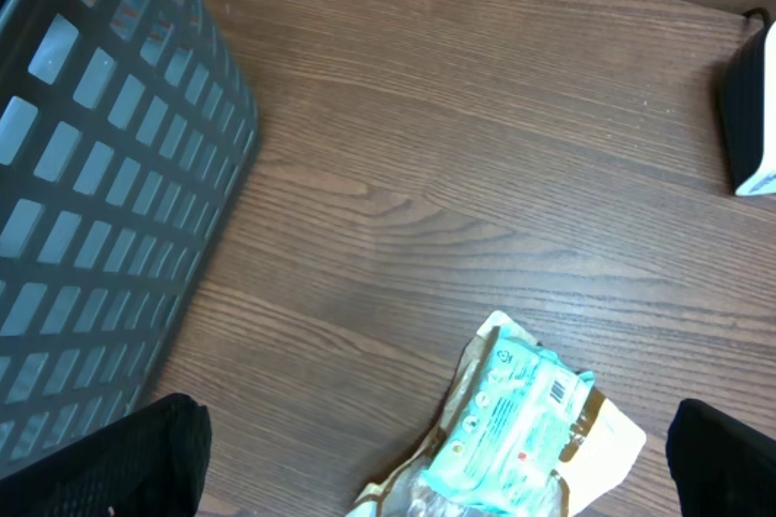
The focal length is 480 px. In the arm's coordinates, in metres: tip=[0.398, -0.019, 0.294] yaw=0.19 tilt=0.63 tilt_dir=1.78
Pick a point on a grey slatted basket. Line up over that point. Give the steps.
Grey slatted basket: pixel (111, 116)
Spot straight below the gripper: (433, 360)
Gap right in the picture ≈ -0.157 m
Gap up in the picture ≈ 0.122 m
Picture right, in the arm's axes = (cos(yaw), sin(yaw)) = (cos(0.19), sin(0.19)) = (0.982, 0.189)
Picture up, in the arm's axes = (-sin(yaw), cos(yaw)) = (-0.189, 0.982)
Move = gap right × picture right + gap up × picture up = -0.157 × (0.982, 0.189) + 0.122 × (-0.189, 0.982) = (-0.177, 0.090) m
Goal = tip + move = (0.398, -0.019) + (-0.177, 0.090) = (0.221, 0.071) m
Distance to move = √((-0.177)² + 0.090²) = 0.199 m
Lined up to begin with (within 0.02 m)? 0.199 ≥ 0.02, so no
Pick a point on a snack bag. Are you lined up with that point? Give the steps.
Snack bag: pixel (533, 444)
Spot straight below the gripper: (433, 360)
Gap right in the picture ≈ 0.071 m
Gap up in the picture ≈ -0.055 m
Picture right, in the arm's axes = (cos(yaw), sin(yaw)) = (cos(0.19), sin(0.19)) = (0.982, 0.189)
Picture up, in the arm's axes = (-sin(yaw), cos(yaw)) = (-0.189, 0.982)
Move = gap right × picture right + gap up × picture up = 0.071 × (0.982, 0.189) + (-0.055) × (-0.189, 0.982) = (0.080, -0.041) m
Goal = tip + move = (0.398, -0.019) + (0.080, -0.041) = (0.478, -0.060) m
Distance to move = √(0.080² + (-0.041)²) = 0.090 m
Lined up (within 0.02 m)? 0.090 ≥ 0.02, so no
